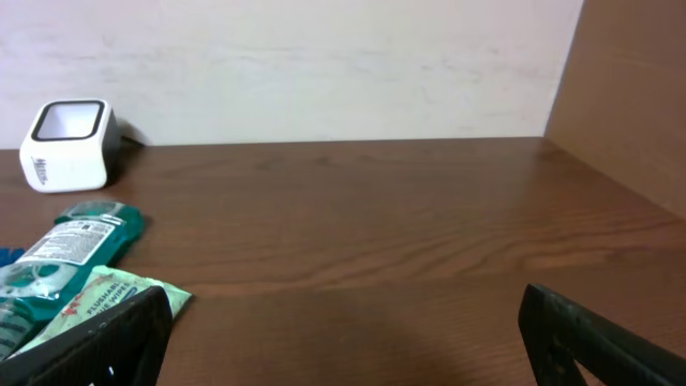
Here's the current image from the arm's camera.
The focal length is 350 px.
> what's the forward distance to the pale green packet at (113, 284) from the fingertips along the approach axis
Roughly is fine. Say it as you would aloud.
Six inches.
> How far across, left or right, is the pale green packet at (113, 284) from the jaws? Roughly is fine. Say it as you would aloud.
Seven inches left.
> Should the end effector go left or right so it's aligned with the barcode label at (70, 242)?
Left.
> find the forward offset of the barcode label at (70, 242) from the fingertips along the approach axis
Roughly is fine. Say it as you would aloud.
Seven inches.
